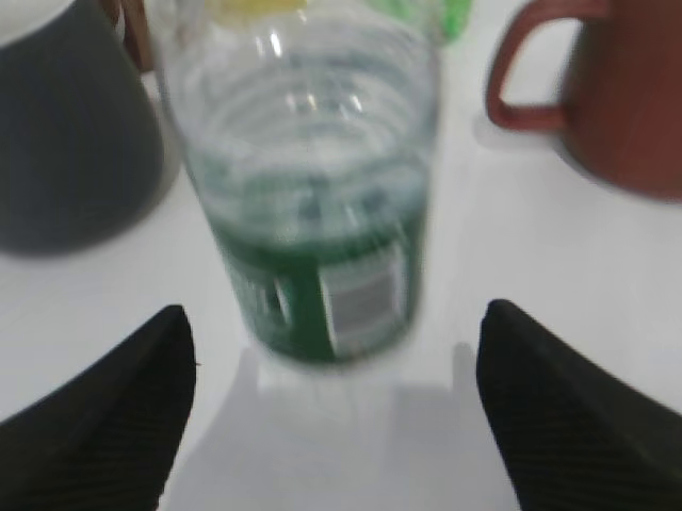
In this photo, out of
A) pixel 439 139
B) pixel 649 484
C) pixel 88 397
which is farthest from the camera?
pixel 439 139

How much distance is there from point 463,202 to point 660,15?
7.6 cm

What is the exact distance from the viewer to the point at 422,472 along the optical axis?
0.409ft

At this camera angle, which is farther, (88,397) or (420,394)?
(420,394)

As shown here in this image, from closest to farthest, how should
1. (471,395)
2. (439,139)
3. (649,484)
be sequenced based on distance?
(649,484), (471,395), (439,139)

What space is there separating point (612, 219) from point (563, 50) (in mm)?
98

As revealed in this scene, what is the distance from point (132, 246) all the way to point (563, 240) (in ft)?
0.46

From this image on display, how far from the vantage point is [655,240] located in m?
0.16

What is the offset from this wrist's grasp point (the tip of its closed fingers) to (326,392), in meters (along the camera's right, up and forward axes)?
(-0.003, -0.016, 0.018)

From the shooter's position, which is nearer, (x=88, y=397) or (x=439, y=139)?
(x=88, y=397)

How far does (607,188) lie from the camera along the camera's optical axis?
0.581 feet

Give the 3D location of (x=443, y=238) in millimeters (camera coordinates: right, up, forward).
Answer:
(32, -1, 169)

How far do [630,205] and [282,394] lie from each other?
0.12m

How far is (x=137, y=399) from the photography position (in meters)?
0.09

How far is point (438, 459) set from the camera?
0.13m

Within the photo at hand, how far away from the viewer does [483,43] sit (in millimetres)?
238

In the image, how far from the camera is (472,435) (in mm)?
129

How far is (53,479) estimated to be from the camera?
65mm

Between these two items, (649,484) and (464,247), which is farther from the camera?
(464,247)

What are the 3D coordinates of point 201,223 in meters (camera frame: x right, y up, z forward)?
(-0.050, 0.005, 0.183)

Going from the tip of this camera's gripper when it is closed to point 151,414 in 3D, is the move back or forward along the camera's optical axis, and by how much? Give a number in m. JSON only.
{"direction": "back", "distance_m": 0.023}

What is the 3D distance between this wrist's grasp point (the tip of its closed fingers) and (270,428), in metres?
0.03

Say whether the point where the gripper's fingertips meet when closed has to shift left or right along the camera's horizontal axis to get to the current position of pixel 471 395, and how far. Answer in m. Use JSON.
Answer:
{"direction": "right", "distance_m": 0.034}

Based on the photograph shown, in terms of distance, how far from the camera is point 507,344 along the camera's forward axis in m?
0.10

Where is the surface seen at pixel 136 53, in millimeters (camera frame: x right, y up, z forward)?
(-94, 83, 241)

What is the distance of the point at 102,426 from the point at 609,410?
7.5 centimetres

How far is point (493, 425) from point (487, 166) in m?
0.10
